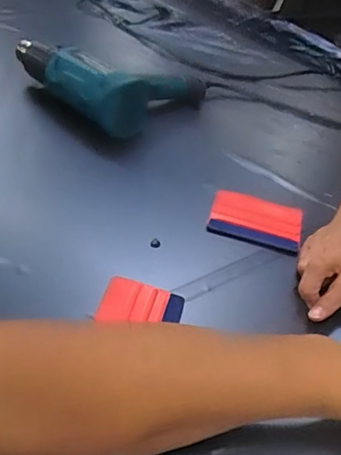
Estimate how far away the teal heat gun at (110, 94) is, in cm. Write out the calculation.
Edge pixels: (15, 50), (204, 96)
Actual size ≈ 29.0 cm
Apparent size = sqrt((204 - 15)^2 + (96 - 50)^2) = 195 px
Focal length ≈ 470 px
Depth = focal length * actual size / apparent size = 470 * 29.0 / 195 = 69.9 cm
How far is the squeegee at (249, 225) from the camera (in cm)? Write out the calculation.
Edge pixels: (210, 208), (301, 232)
Actual size ≈ 10.5 cm
Apparent size = sqrt((301 - 210)^2 + (232 - 208)^2) = 94 px
Depth = focal length * actual size / apparent size = 470 * 10.5 / 94 = 52.5 cm
